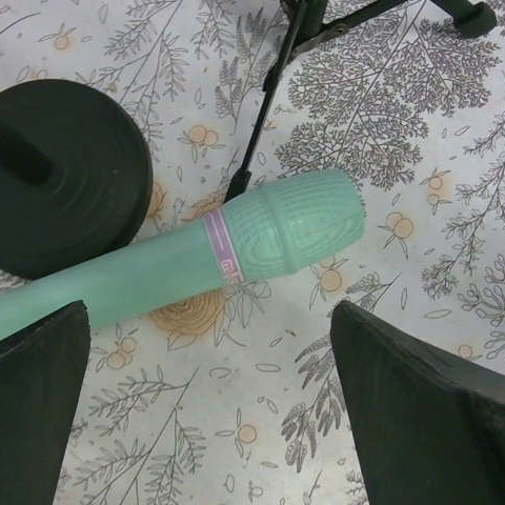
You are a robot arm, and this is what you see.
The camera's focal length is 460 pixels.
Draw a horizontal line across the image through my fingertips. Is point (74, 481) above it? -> no
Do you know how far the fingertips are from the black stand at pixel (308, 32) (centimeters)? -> about 16.2 centimeters
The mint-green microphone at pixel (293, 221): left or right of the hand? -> right
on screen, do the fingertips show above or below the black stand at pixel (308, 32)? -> below
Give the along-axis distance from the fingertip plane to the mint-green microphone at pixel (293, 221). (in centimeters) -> about 5.7 centimeters
